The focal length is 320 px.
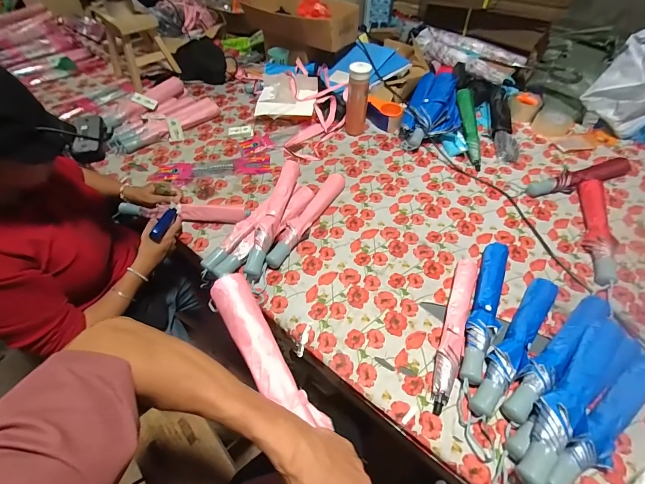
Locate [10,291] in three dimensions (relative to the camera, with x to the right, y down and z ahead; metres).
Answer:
(-0.504, 0.080, 0.512)

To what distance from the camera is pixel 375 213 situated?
34.87 inches

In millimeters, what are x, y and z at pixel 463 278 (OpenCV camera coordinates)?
(312, 80, 697)

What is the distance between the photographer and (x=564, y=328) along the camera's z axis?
642 millimetres

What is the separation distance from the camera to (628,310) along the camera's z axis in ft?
2.30

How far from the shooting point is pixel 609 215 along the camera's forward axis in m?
0.87

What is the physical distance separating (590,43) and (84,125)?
8.835 ft

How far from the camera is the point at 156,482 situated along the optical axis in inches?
22.98

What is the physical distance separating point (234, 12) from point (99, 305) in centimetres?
189.0

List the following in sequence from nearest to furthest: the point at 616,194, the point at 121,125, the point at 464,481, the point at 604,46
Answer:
the point at 464,481
the point at 616,194
the point at 121,125
the point at 604,46

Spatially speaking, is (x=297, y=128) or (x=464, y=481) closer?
(x=464, y=481)

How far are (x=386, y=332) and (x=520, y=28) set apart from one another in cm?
163.1

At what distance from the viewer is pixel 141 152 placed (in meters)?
1.12

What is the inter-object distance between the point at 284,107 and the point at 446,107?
1.878 ft

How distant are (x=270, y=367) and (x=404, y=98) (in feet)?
3.67

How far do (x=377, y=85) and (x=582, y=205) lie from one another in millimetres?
779

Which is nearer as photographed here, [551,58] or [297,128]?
[297,128]

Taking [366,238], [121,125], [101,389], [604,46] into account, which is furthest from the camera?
[604,46]

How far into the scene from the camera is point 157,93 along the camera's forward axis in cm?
128.4

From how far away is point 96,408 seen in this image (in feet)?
0.85

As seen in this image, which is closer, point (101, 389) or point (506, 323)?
point (101, 389)

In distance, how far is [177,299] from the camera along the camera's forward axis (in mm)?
964

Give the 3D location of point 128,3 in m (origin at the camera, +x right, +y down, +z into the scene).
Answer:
(-0.825, -1.012, 1.342)
